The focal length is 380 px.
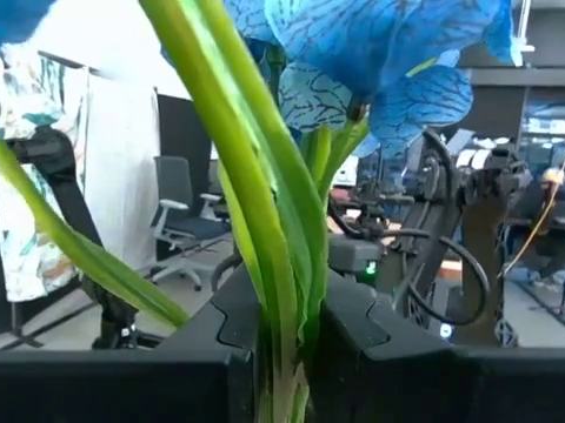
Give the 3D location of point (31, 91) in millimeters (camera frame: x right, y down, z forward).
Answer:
(-1552, -747, 2213)

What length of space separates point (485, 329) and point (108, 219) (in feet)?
10.061

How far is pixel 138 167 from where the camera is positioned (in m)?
3.331

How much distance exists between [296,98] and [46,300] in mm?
3018

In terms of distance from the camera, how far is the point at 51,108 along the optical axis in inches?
95.06

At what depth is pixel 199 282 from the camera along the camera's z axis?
10.872 feet

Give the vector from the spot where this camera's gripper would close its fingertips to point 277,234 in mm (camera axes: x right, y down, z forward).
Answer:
(-2, -13, -43)

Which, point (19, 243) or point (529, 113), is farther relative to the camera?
point (529, 113)

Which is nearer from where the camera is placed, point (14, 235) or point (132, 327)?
point (132, 327)

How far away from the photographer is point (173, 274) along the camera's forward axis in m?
3.455

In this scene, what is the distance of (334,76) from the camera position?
0.252 feet

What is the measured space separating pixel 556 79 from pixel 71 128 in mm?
4686

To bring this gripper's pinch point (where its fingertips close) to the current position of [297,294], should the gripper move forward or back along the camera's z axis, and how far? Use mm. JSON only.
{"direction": "back", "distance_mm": 33}

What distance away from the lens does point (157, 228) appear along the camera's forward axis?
3.423 m

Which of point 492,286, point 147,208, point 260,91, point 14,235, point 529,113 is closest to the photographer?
point 260,91

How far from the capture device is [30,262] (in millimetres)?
2225

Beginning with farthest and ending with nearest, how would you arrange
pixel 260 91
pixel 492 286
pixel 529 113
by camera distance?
pixel 529 113, pixel 492 286, pixel 260 91

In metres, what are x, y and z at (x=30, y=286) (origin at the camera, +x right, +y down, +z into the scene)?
(-1.569, 0.465, 2.242)

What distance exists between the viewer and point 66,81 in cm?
258.8

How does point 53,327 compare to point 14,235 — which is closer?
point 14,235

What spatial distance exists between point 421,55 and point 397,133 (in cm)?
1.8

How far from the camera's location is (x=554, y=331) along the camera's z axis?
314.7 centimetres

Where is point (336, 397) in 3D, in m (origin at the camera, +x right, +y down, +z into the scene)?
(0.010, 0.035, 0.073)

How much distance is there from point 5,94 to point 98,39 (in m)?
1.084

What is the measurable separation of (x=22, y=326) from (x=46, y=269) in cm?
38.5

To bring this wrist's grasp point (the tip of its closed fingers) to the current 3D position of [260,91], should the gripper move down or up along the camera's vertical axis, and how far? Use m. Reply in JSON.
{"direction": "up", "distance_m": 0.037}

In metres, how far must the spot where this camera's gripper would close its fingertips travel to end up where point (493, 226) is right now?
0.424
